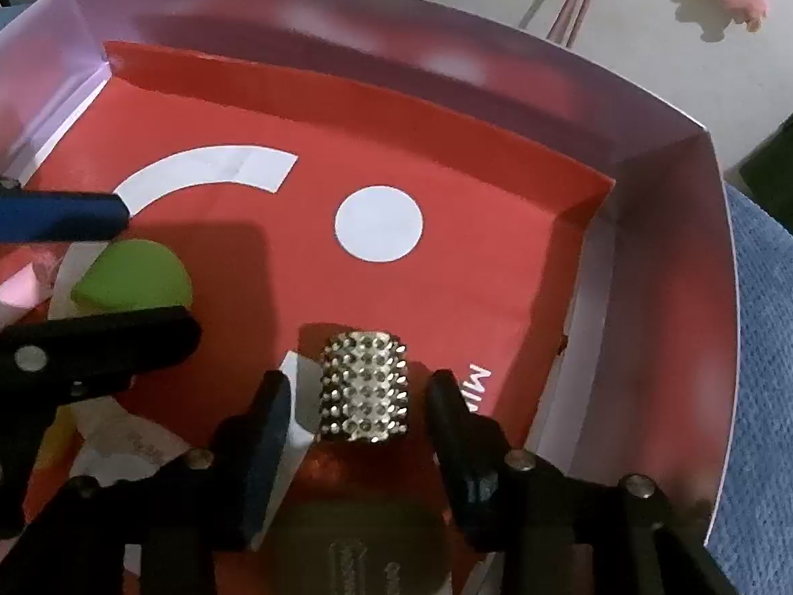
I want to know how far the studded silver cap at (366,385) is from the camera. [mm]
107 mm

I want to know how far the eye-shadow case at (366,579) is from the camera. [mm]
87 mm

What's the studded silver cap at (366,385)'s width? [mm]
24 mm

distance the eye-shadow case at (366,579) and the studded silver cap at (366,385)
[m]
0.054 m

